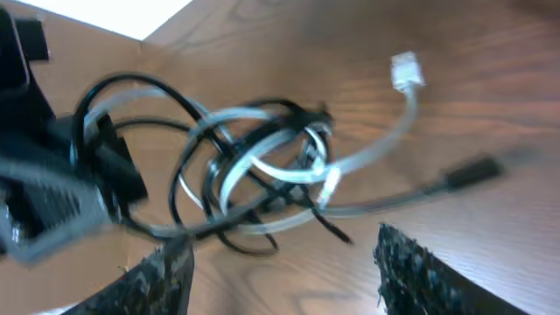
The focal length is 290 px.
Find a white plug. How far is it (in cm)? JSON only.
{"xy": [407, 75], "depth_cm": 29.7}
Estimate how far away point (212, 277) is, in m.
0.537
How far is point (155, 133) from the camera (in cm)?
76.9
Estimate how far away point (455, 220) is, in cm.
25.9
